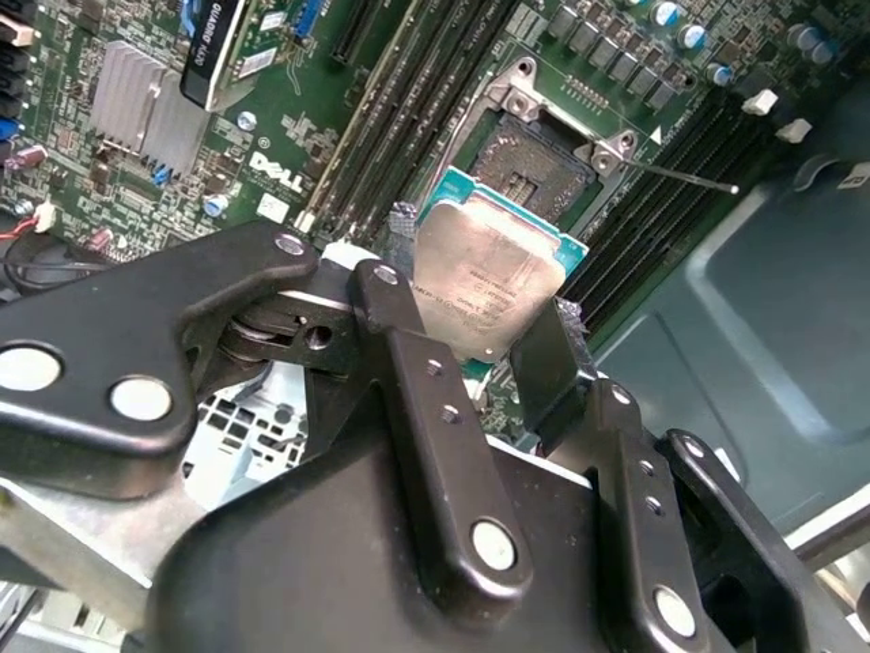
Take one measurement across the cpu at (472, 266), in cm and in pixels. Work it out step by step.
Actual size ≈ 4.3 cm
Endpoints: (416, 220), (533, 316)
Apparent size = √((533 - 416)² + (316 - 220)²) = 151 px
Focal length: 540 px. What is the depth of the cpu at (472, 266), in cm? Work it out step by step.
Distance = focal length · actual size / apparent size = 540 · 4.3 / 151 = 15.4 cm
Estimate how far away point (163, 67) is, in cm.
22.5
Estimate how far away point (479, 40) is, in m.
0.219
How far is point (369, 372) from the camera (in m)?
0.091
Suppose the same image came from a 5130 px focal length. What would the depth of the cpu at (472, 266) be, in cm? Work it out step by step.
Distance = focal length · actual size / apparent size = 5130 · 4.3 / 151 = 146.1 cm
